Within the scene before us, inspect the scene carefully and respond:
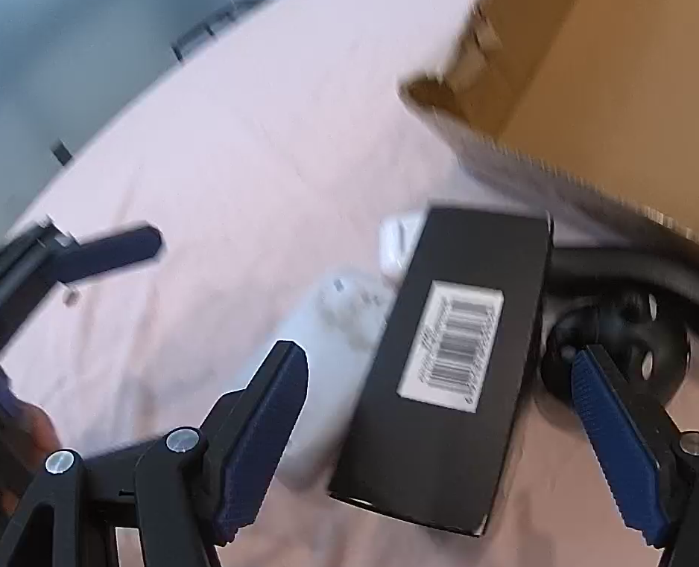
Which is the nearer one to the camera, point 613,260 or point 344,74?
point 613,260

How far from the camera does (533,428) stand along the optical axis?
19.0 centimetres

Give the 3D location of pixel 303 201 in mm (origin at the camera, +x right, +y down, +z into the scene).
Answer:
(-33, -57, 319)

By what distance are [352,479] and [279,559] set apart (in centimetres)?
12.6

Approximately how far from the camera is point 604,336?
157 mm

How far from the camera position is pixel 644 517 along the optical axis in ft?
0.207

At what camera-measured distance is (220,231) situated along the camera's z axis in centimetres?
33.2

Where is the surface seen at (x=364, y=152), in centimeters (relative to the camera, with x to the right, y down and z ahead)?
(0.9, -9.5, 32.5)

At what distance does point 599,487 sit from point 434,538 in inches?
2.98

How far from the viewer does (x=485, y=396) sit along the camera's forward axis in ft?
0.360

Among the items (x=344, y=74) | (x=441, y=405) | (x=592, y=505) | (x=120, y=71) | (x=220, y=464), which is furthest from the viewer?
(x=120, y=71)

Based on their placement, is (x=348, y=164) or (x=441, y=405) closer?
(x=441, y=405)

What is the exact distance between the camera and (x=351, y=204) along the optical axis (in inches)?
11.86

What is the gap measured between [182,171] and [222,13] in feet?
3.997

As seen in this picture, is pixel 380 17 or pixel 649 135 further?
pixel 380 17

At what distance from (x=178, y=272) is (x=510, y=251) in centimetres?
26.4

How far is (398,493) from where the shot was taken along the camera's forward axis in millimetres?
106

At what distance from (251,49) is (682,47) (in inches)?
18.61

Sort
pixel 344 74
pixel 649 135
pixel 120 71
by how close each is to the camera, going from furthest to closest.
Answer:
1. pixel 120 71
2. pixel 344 74
3. pixel 649 135

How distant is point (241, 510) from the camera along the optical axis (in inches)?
3.09

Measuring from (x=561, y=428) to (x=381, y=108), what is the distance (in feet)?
0.904

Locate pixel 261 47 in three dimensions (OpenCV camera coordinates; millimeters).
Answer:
(-117, -280, 497)

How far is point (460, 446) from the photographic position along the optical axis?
0.106 meters
